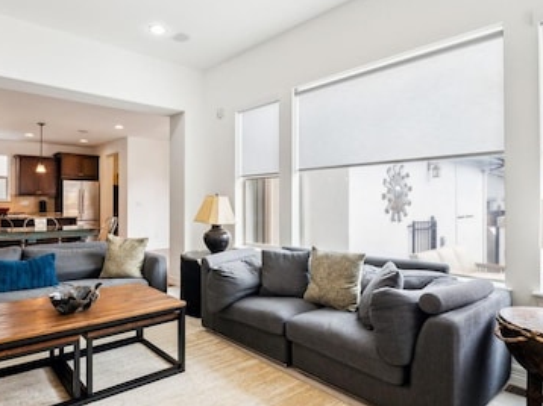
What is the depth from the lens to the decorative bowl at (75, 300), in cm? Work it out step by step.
Edge pixels: (48, 298), (100, 290)
Physical size across the line of sight ≈ 34.7 cm
Size in the image = √((100 − 48)² + (298 − 290)²) = 53 px
Focal length ≈ 370 px
Distance = focal length × physical size / size in the image = 370 × 34.7 / 53 = 242.2 cm
